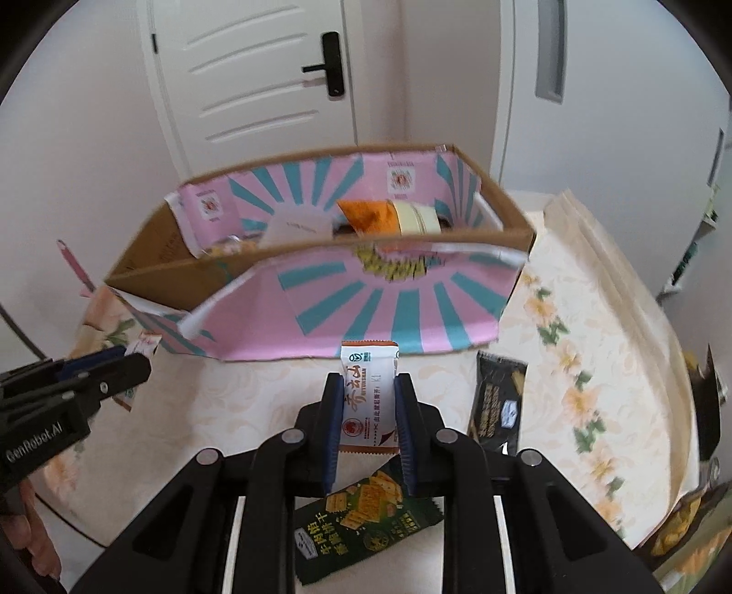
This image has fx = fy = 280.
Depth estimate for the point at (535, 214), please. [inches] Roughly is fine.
13

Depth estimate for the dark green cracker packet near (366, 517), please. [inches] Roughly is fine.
5

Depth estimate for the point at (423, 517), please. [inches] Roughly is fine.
5

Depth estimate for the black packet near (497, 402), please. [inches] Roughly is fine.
7

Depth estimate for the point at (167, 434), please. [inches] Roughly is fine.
7

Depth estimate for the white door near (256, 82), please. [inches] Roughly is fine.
28

